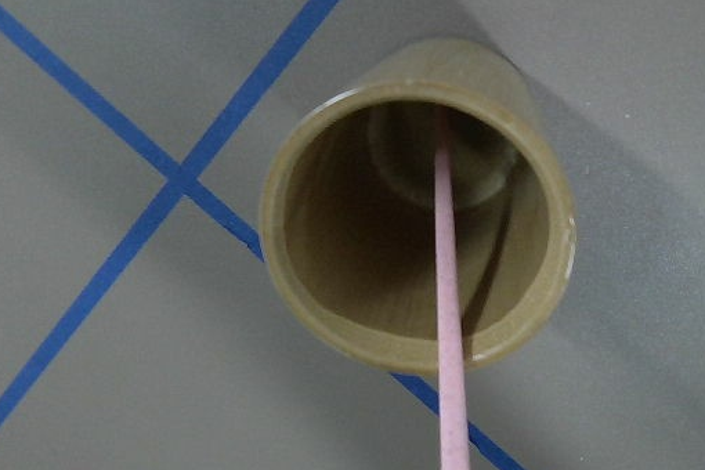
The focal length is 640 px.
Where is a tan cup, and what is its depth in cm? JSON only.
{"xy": [372, 158], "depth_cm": 27.1}
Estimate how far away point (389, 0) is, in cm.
26.7
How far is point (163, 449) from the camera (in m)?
0.37
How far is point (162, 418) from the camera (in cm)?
35.8
